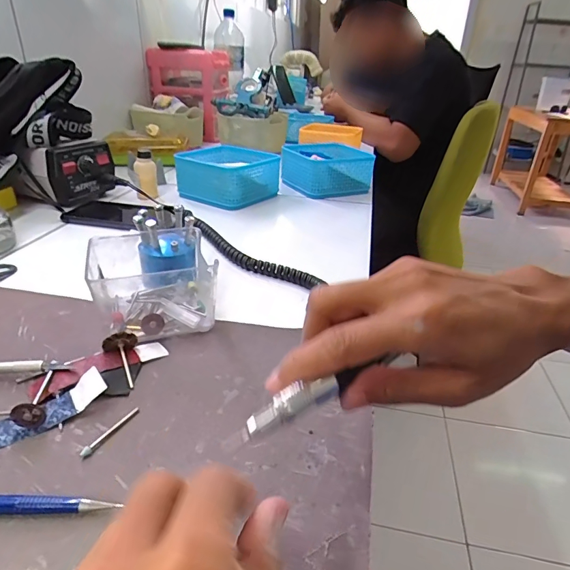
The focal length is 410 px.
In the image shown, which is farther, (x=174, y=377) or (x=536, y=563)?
(x=536, y=563)

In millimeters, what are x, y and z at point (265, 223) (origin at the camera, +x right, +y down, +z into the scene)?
(-32, -103, 683)

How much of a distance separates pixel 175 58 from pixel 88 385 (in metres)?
1.008

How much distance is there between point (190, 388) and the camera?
11.12 inches

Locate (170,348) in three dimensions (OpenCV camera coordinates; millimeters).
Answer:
(-89, 50, 319)

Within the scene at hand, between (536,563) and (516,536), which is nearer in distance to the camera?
(536,563)

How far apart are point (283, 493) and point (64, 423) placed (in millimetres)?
141

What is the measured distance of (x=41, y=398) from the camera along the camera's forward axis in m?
0.264

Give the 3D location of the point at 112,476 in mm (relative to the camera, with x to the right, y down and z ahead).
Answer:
(-94, 104, 221)

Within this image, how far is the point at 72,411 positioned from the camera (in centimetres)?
25.5

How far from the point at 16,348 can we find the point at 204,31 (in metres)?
1.360

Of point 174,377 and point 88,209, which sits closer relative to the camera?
point 174,377

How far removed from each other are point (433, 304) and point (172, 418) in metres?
0.174

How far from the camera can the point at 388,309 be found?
0.203 metres

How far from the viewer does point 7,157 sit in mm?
543

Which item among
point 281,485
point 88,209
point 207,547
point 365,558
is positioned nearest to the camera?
point 207,547

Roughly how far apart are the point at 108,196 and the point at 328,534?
1.999ft

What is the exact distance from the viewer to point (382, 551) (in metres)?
0.946

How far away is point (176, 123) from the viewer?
0.964 meters

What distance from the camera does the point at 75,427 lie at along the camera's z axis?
249 mm

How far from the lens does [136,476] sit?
22.2cm

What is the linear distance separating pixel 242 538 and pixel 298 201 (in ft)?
1.881

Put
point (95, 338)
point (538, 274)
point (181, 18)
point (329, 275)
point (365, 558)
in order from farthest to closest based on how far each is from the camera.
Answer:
point (181, 18) → point (329, 275) → point (95, 338) → point (538, 274) → point (365, 558)
